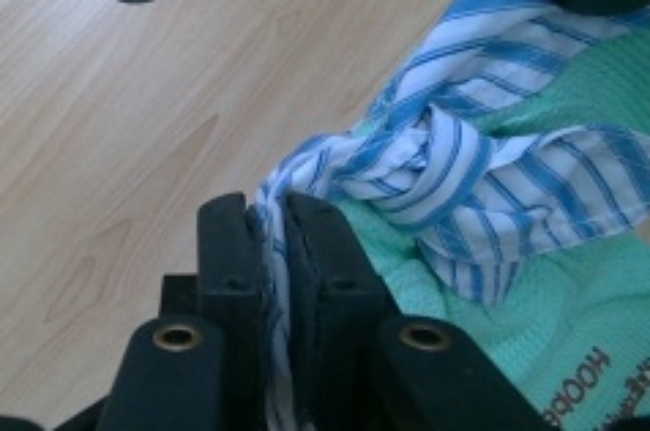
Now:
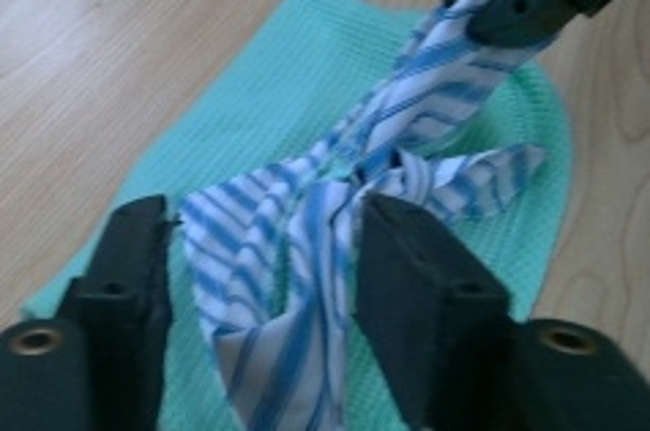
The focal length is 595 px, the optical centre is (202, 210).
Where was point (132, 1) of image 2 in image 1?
hidden
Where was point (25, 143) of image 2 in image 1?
hidden
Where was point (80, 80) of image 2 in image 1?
hidden
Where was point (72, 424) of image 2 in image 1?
on the gripper
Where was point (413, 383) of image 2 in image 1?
on the gripper
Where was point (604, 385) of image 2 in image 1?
on the gripper
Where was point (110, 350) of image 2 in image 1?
on the gripper
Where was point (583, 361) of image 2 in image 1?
on the gripper
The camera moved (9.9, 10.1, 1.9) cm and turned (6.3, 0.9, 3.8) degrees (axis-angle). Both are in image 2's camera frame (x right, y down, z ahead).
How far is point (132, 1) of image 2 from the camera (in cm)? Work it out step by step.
In image 1: hidden, so can't triangulate
Depth by eye ≈ 26.4 cm
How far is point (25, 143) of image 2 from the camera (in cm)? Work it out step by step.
In image 1: hidden, so can't triangulate
Depth by eye ≈ 22.8 cm
